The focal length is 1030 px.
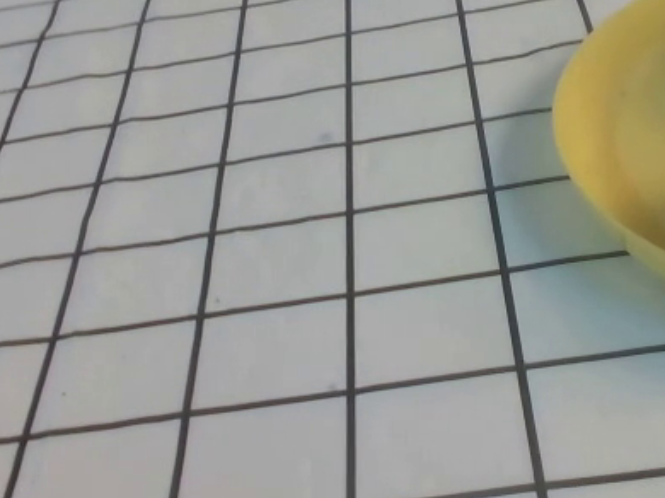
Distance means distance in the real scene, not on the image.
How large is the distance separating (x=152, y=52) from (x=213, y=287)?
0.558 feet

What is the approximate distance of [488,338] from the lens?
0.299 meters

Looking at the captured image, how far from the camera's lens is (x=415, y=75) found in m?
0.409

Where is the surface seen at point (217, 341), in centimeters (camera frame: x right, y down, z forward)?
(-3.6, 2.9, 32.6)

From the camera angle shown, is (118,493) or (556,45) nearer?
(118,493)

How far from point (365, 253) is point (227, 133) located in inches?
3.97

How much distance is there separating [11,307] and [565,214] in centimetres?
19.2

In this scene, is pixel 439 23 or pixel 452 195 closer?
pixel 452 195

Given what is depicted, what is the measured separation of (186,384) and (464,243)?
3.88 inches

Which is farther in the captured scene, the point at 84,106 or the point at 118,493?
the point at 84,106

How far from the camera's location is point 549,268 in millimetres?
313

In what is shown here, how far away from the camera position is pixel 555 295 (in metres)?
0.305

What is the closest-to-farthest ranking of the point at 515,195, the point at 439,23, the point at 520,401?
the point at 520,401 < the point at 515,195 < the point at 439,23

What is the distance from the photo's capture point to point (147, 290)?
0.354m

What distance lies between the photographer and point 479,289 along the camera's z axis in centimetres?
31.4

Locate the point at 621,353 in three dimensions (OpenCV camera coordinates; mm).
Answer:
(80, 29, 282)

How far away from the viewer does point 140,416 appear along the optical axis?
0.311 meters

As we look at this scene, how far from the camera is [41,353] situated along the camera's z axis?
343mm

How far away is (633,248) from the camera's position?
29.6 cm

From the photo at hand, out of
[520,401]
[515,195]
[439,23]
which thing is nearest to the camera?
[520,401]

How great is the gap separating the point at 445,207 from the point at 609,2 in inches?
5.13

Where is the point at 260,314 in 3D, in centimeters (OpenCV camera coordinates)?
(-2.3, 2.1, 33.1)

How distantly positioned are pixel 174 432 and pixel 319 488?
5.2cm
